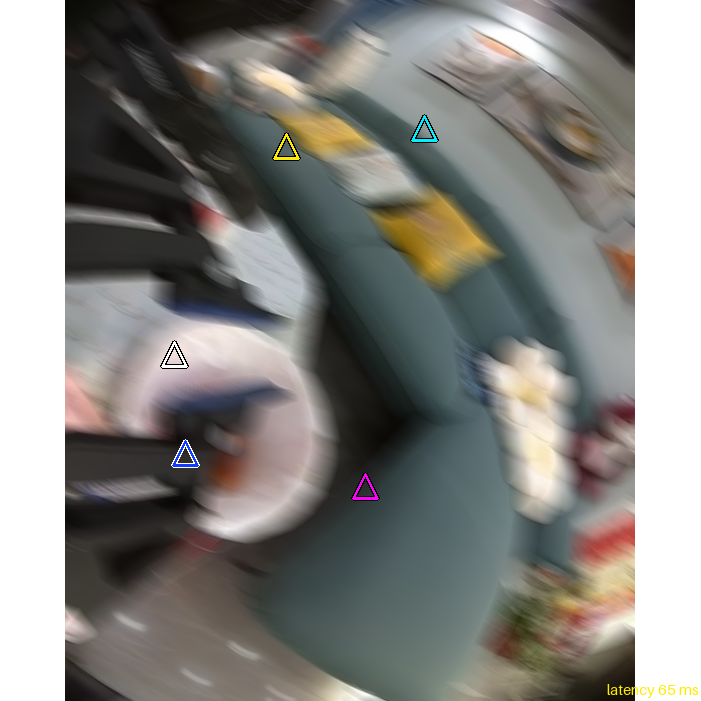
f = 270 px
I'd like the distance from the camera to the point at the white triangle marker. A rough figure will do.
290 mm

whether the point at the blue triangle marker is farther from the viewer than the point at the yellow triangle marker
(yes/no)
no

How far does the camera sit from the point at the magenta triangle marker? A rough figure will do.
557 mm

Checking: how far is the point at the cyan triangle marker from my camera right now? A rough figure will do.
1226 mm

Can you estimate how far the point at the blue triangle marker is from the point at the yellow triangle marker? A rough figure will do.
1465 mm

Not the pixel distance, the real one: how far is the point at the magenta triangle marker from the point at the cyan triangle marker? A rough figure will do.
1908 mm

